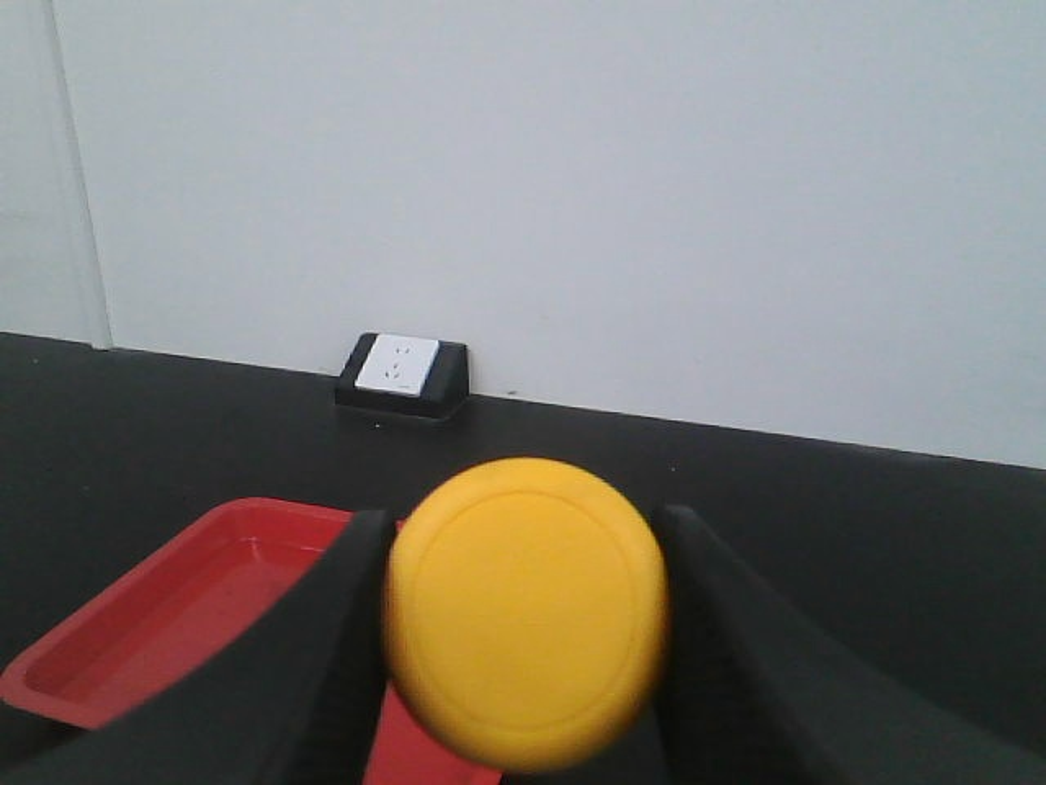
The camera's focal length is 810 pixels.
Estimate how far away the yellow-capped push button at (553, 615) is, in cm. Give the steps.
Real size ≈ 3.5 cm
Edges: (383, 615), (669, 615)
Size in the image = 669 - 383 = 286 px
Depth = focal length · real size / size in the image = 810 · 3.5 / 286 = 9.9 cm
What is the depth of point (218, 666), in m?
0.08
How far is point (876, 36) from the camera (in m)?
0.78
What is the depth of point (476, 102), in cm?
91.6
